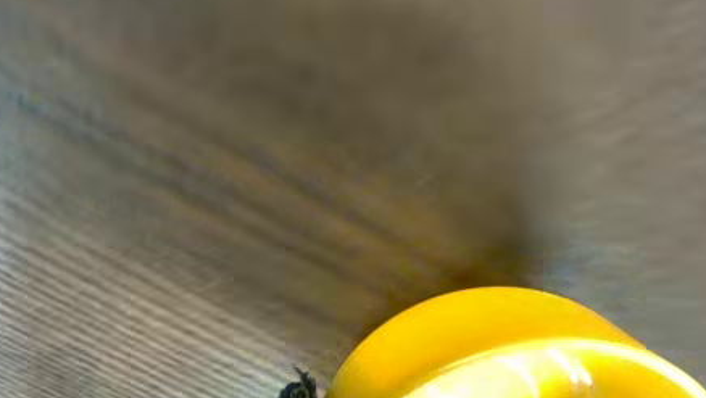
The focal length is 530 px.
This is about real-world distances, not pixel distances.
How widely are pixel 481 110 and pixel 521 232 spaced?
0.028 meters

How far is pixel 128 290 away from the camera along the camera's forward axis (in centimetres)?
10.2

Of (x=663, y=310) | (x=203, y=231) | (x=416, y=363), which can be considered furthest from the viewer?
(x=663, y=310)

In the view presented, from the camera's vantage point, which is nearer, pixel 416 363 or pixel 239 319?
pixel 416 363

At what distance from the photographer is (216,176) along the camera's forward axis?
101 millimetres

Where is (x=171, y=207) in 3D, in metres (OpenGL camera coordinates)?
(-0.035, -0.002, -0.101)

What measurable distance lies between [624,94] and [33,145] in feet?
0.385

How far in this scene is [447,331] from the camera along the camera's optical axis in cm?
8.7

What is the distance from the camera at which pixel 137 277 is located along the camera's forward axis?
0.102 meters

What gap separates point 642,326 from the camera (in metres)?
0.122

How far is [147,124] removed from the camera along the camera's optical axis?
9.7cm

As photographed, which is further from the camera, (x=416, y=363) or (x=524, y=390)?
(x=524, y=390)

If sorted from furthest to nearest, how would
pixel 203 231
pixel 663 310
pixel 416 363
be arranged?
pixel 663 310
pixel 203 231
pixel 416 363

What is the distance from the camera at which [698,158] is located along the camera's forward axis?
4.61 inches

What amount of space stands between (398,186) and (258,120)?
0.101ft

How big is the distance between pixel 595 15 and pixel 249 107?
7.1 centimetres

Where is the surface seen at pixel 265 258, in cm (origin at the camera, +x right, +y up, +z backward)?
(-1.8, -1.2, -10.5)

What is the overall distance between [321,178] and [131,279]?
1.68 inches

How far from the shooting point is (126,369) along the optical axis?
105 mm

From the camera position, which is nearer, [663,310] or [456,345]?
[456,345]

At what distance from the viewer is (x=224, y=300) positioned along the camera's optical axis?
105 millimetres

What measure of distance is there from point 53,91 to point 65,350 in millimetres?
51

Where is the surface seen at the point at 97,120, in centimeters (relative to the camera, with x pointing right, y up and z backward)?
(-4.7, 1.5, -9.6)
